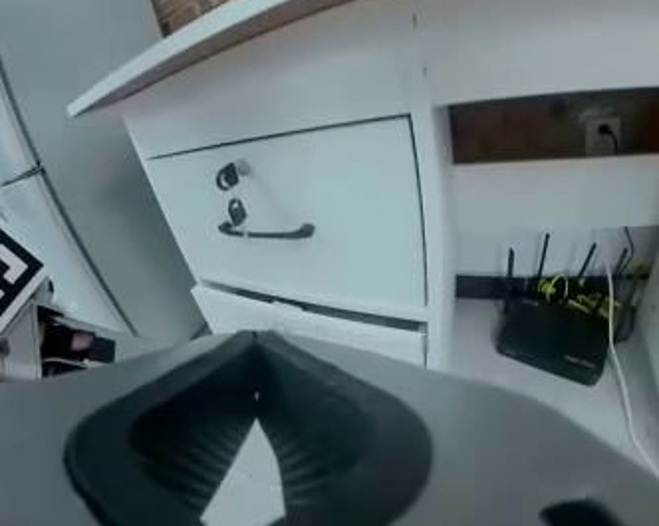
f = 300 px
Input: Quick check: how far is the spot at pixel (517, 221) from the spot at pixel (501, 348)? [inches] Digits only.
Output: 12.2
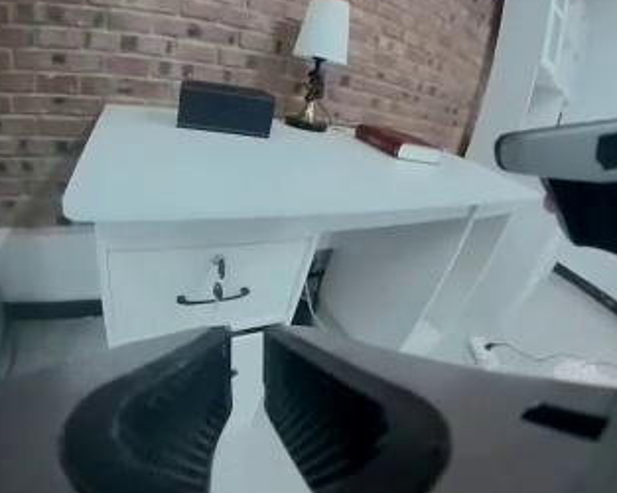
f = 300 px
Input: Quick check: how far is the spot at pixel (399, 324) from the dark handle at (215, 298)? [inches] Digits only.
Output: 28.5
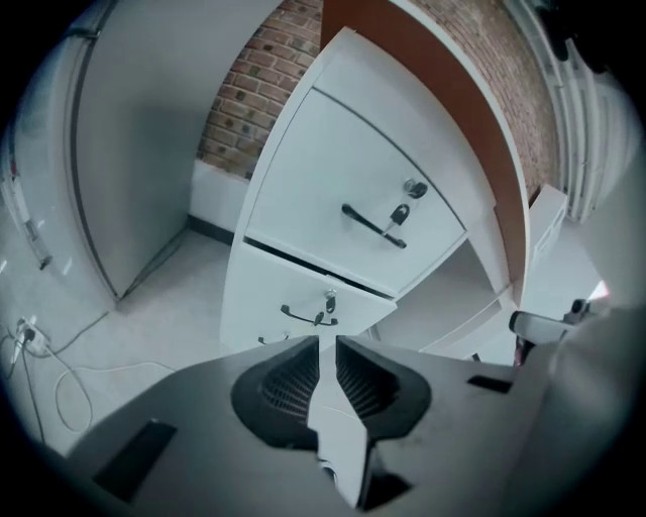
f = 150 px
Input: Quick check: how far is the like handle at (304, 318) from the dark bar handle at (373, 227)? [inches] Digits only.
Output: 8.4
